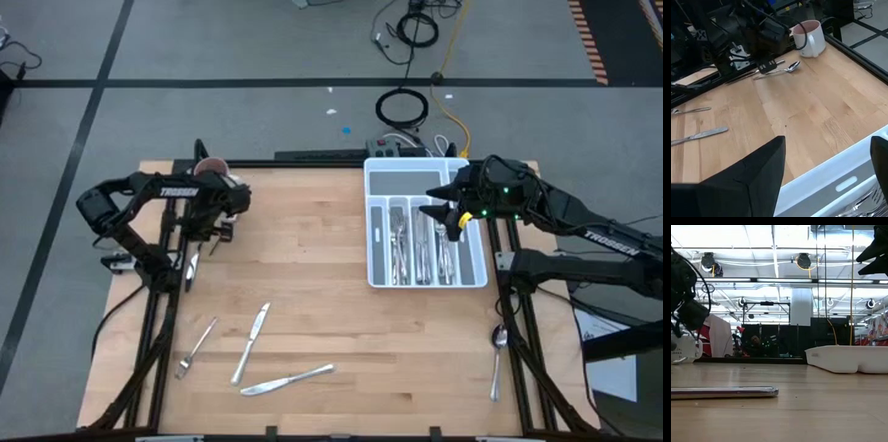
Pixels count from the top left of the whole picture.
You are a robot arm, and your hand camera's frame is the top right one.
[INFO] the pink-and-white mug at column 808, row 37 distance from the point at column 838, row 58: 11.3 cm
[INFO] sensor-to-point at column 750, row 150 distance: 47.0 cm
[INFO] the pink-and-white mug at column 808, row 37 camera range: 59.0 cm
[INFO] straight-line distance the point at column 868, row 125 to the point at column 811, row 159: 14.2 cm
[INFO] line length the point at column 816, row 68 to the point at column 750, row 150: 31.3 cm
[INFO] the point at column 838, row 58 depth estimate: 59.5 cm
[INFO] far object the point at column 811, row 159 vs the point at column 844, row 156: the point at column 811, row 159
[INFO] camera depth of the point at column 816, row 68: 59.8 cm
